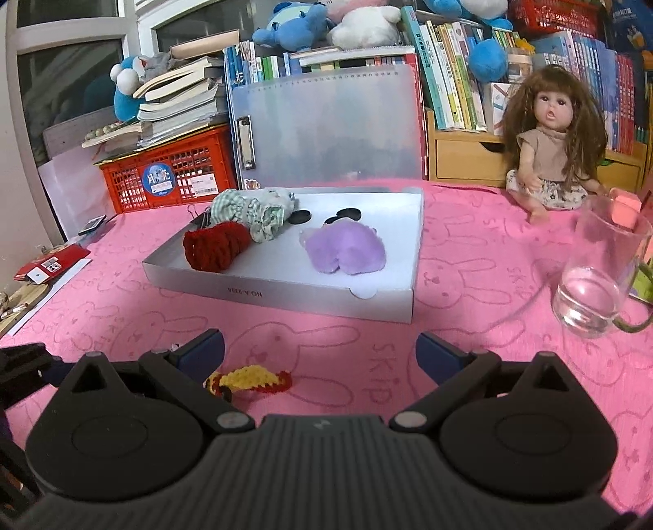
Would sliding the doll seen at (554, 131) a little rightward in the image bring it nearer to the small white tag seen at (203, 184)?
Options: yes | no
no
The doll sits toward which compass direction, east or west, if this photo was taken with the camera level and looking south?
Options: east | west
west
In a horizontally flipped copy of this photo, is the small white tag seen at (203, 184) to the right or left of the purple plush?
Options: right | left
right
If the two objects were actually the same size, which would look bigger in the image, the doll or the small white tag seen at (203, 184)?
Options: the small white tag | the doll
the doll
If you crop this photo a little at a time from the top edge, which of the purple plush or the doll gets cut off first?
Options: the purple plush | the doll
the doll
